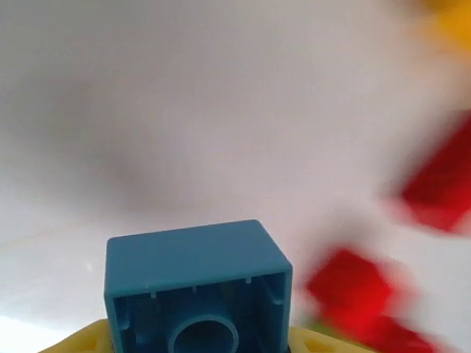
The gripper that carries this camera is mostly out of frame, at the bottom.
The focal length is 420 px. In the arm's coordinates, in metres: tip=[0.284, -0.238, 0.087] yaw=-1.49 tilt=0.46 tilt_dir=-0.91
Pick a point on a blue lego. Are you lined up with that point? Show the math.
Blue lego: pixel (197, 297)
Where the gripper would land: (206, 348)
Gap right in the picture ≈ -0.007 m
Gap up in the picture ≈ 0.019 m
Picture right, in the arm's axes = (cos(yaw), sin(yaw)) = (cos(-1.49), sin(-1.49)) = (0.081, -0.997)
Picture up, in the arm's axes = (-sin(yaw), cos(yaw)) = (0.997, 0.081)
Move = gap right · picture right + gap up · picture up = -0.007 · (0.081, -0.997) + 0.019 · (0.997, 0.081) = (0.018, 0.009) m
Goal = tip + move = (0.284, -0.238) + (0.018, 0.009) = (0.302, -0.229) m
Length of the move = √(0.018² + 0.009²) = 0.02012 m
Lined up (within 0.02 m)? 0.02012 ≥ 0.02, so no
